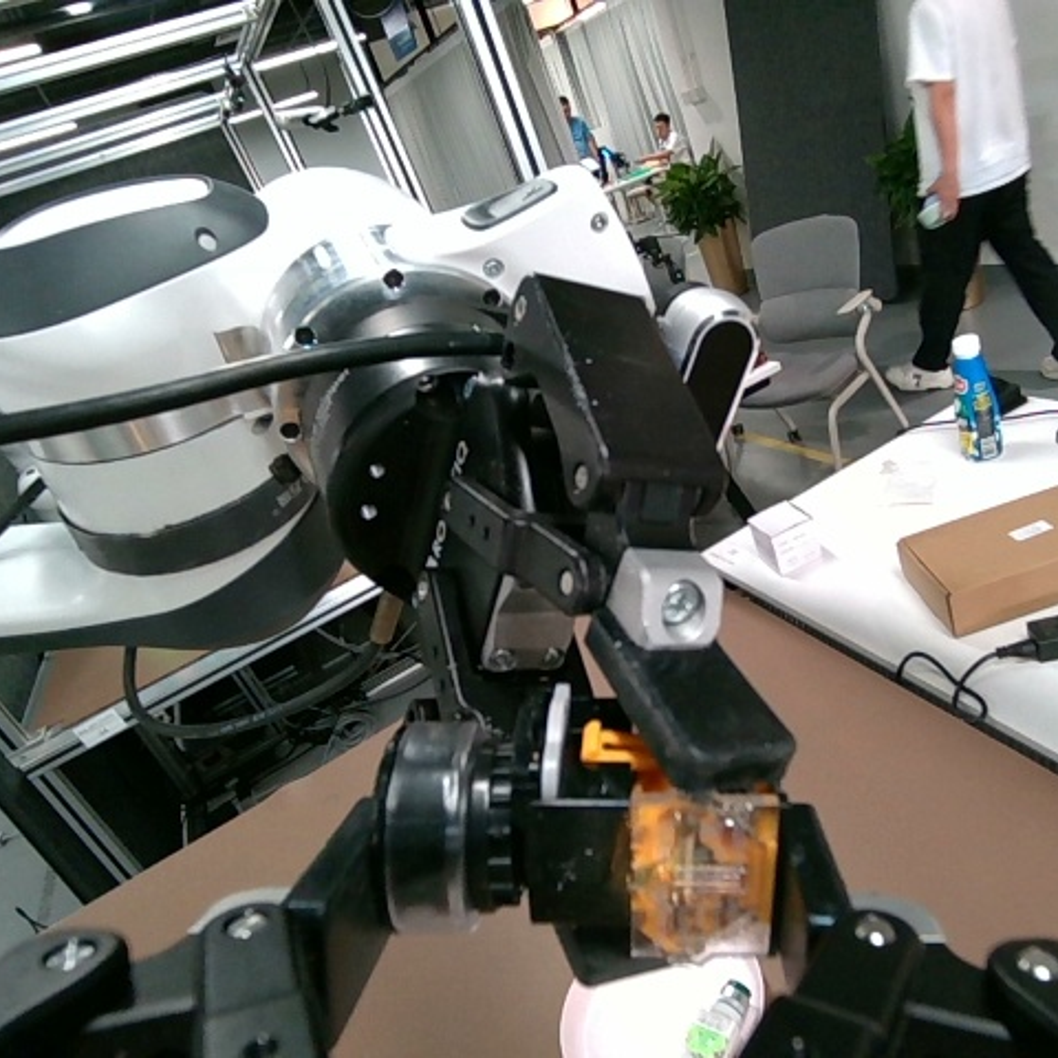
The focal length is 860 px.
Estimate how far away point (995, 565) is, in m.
1.046
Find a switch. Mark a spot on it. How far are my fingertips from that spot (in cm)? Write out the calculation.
Where the fingertips would meet: at (592, 843), depth ≈ 16.4 cm
Switch: at (699, 871), depth ≈ 13.5 cm
Ahead = object depth - fingertip depth = 13.5 - 16.4 = -2.9 cm
Right of the fingertips ≈ 1.9 cm
Down from the fingertips ≈ -0.6 cm
Total distance = √(ahead² + right² + down²) = √((-2.9)² + 1.9² + (-0.6)²) = 3.5 cm
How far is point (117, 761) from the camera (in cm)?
195.6
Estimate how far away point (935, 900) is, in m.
0.757
